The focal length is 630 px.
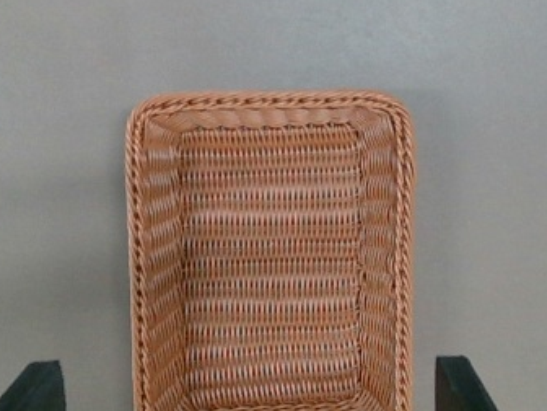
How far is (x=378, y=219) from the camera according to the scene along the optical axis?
56.4 centimetres

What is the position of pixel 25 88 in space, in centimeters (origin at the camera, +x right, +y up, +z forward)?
(-22.6, 10.6, 57.1)

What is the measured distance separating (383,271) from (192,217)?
0.592ft

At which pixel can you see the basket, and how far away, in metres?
(269,284), 0.603 metres

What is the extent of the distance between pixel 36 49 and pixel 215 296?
0.279 meters

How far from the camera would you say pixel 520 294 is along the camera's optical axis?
23.94 inches

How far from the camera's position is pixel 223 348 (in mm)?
618

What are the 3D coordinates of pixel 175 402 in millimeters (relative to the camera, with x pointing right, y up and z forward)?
(-92, -182, 614)

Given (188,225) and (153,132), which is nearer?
(153,132)

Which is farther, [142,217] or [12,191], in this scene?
[12,191]

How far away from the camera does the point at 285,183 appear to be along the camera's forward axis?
583 mm

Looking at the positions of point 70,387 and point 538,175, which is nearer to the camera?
point 538,175

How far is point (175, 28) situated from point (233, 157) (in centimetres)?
12.8

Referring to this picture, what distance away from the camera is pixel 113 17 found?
0.558 metres

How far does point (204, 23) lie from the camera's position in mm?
559

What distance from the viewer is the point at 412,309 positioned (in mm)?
552

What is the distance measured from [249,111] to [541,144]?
0.900 feet

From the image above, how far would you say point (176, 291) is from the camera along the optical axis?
23.51 inches
